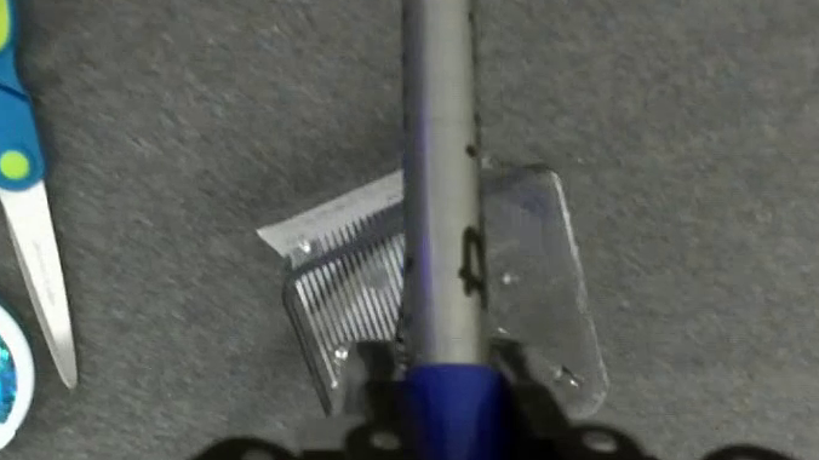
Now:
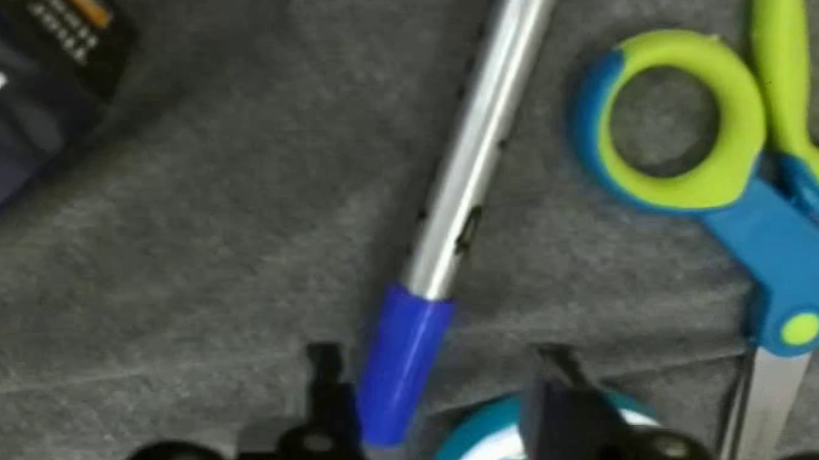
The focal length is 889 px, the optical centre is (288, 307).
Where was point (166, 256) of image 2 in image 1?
out of view
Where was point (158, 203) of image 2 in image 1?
out of view
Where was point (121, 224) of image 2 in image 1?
out of view
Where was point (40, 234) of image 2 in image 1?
out of view
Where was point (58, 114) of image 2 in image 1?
out of view
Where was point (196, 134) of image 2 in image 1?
out of view
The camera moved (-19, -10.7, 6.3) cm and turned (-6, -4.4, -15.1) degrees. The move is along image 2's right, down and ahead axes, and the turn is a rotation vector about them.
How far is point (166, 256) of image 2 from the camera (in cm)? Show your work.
Match in image 1: out of view, so can't triangulate
Estimated depth: about 22.9 cm
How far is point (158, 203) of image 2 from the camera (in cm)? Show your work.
Match in image 1: out of view, so can't triangulate
Estimated depth: about 22.2 cm
